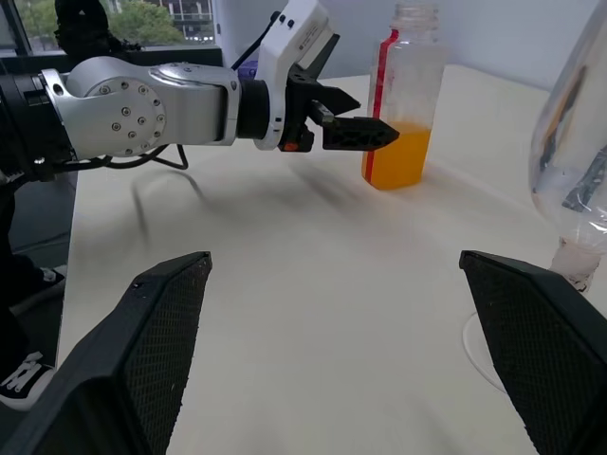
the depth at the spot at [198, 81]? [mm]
I'd estimate 276 millimetres.
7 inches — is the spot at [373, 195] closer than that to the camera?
No
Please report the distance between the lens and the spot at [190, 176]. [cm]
The spot at [190, 176] sits about 39.2 centimetres away.
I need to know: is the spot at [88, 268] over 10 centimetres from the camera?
Yes
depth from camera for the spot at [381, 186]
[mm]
Approximately 367 millimetres.
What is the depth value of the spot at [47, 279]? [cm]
Somewhere near 101.9 centimetres.
